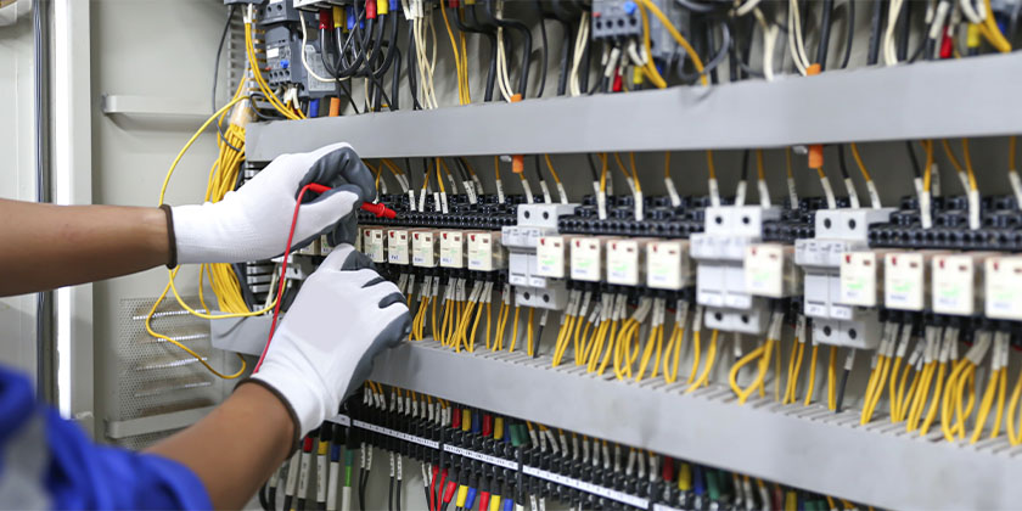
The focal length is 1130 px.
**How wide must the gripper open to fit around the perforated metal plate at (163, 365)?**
13.8 centimetres

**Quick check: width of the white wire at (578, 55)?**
0.5 centimetres

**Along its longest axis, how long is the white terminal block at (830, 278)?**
8.8 centimetres

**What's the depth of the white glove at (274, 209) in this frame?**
84.9 centimetres

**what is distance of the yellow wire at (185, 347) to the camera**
107.6 centimetres

